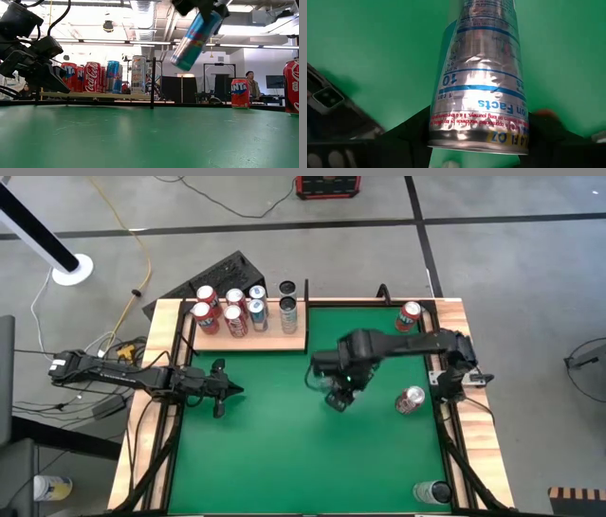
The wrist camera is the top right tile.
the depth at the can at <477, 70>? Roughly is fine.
About 7 cm.
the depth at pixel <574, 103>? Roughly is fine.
About 30 cm.
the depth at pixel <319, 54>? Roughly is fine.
About 31 cm.
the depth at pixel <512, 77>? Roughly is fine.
About 7 cm.
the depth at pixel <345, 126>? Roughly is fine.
About 35 cm.
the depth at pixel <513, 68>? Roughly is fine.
About 7 cm.
